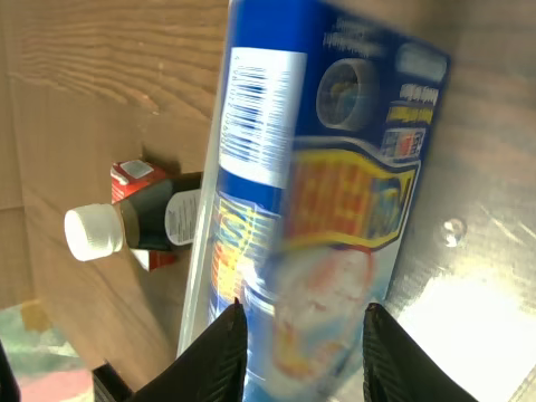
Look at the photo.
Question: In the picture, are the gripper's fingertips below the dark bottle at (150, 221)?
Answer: Yes.

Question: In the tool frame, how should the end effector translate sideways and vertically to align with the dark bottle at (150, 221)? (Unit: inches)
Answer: Left by 3.7 in / down by 1.2 in.

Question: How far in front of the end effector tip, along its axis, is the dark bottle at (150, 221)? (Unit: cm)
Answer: Around 12.0 cm.

